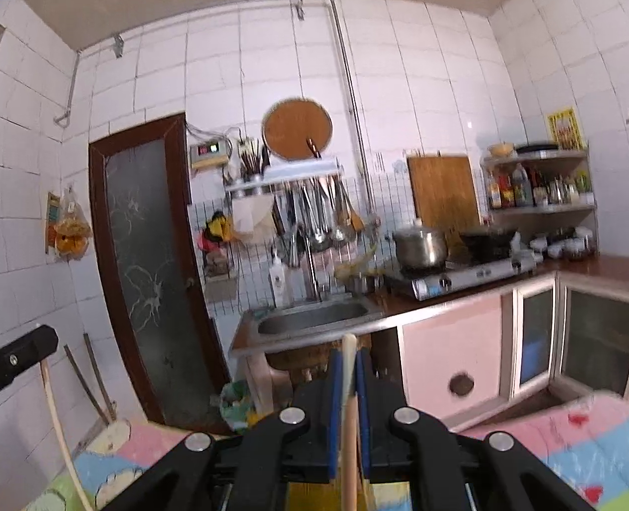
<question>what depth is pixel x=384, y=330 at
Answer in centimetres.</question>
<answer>The z-distance from the camera to pixel x=384, y=330 is 114.7 centimetres.</answer>
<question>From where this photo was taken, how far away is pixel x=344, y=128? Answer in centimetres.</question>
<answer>Pixel x=344, y=128 is at a depth of 159.8 centimetres.</answer>
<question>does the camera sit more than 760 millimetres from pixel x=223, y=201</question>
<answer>Yes.</answer>
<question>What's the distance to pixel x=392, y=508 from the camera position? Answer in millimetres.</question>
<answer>Seen from the camera, pixel x=392, y=508 lies at a depth of 280 millimetres.</answer>
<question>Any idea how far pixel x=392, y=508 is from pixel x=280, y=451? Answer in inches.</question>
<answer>The distance of pixel x=392, y=508 from pixel x=280, y=451 is about 14.3 inches.</answer>
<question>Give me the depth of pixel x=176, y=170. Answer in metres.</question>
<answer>The distance from the camera to pixel x=176, y=170 is 1.497 metres.</answer>
